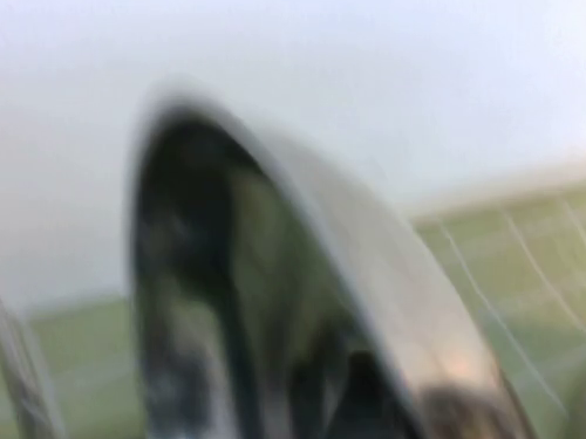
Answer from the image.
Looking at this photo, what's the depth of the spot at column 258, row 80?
33.8cm
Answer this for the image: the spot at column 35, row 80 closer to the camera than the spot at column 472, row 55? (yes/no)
yes
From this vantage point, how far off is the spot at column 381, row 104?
39.2cm
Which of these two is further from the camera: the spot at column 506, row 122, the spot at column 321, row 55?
the spot at column 506, row 122
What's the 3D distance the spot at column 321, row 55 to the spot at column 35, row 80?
13.0cm
